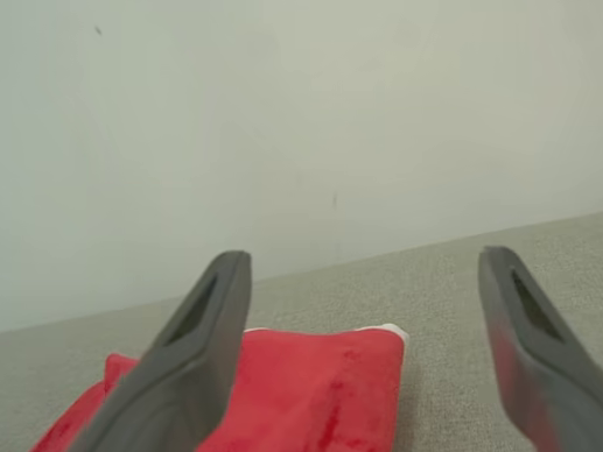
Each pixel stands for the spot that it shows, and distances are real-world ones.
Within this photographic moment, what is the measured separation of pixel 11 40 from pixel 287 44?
0.995 feet

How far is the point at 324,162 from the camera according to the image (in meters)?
0.616

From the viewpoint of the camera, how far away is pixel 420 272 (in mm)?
413

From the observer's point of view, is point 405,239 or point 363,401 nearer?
point 363,401

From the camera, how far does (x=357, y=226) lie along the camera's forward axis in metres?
0.639

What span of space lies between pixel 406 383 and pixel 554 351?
0.747 ft

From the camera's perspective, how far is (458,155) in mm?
577

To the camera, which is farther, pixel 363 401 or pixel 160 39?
pixel 160 39

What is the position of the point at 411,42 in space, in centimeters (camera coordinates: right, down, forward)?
(10.5, -17.8, 54.3)

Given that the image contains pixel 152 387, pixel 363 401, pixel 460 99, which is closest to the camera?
pixel 152 387

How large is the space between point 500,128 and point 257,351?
390 millimetres

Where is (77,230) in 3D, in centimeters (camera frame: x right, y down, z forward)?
(-26.5, 0.4, 73.1)

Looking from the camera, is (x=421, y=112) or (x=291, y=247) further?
(x=291, y=247)

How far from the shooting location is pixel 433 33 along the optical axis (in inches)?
21.06

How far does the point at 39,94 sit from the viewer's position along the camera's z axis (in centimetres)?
66.8

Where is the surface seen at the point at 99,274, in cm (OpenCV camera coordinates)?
(-24.5, 5.9, 75.0)

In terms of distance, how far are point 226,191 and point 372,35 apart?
0.778ft

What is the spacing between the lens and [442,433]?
262mm

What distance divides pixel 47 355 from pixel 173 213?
237 millimetres

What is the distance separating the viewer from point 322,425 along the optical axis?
0.221 m

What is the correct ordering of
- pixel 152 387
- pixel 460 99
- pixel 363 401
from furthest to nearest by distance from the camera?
pixel 460 99
pixel 363 401
pixel 152 387

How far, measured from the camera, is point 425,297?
37.1 cm

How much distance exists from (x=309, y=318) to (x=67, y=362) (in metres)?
0.195
